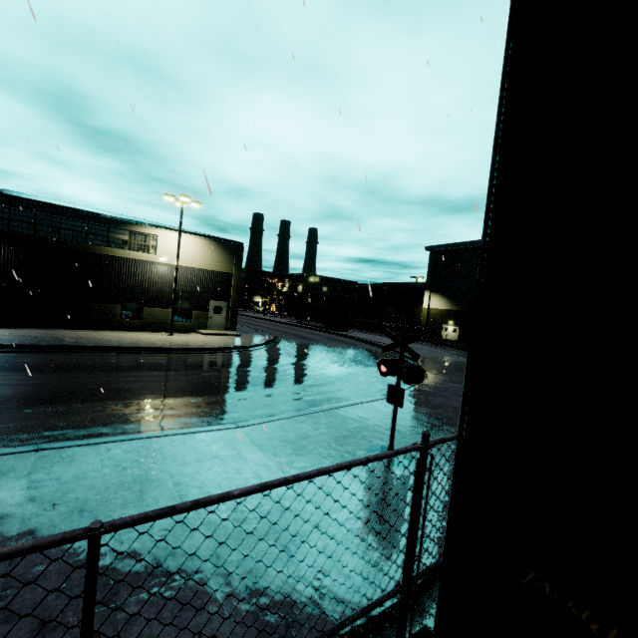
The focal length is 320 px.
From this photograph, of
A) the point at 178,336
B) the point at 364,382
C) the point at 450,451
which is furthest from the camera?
the point at 178,336

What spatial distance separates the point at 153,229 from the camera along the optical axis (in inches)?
939

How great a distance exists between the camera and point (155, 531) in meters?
4.01

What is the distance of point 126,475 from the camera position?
5152 mm

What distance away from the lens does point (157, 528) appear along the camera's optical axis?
13.3ft

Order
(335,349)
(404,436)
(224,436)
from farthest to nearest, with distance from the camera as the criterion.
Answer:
(335,349) → (404,436) → (224,436)

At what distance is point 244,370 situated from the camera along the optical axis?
15172 millimetres

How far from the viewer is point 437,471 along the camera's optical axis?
6.50 metres

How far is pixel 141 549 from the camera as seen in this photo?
371 cm

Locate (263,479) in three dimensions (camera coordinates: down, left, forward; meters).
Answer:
(2.76, 0.95, 5.47)

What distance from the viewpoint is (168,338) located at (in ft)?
69.1

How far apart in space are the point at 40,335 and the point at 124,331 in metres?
6.57

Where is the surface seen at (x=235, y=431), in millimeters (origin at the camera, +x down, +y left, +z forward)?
(2594, 1925, 7379)

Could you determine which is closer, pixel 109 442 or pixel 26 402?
pixel 109 442

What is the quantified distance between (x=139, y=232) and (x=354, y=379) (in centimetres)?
1929

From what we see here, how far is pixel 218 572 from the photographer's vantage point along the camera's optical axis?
11.6 feet

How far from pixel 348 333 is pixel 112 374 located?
32925 mm

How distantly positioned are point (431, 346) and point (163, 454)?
117 feet

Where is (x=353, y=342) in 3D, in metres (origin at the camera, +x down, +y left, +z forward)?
(2.49, -3.65, 33.84)

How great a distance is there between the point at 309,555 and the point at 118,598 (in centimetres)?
202

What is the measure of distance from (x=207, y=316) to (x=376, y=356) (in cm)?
1420

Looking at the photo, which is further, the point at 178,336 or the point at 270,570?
the point at 178,336

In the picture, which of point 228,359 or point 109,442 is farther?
point 228,359
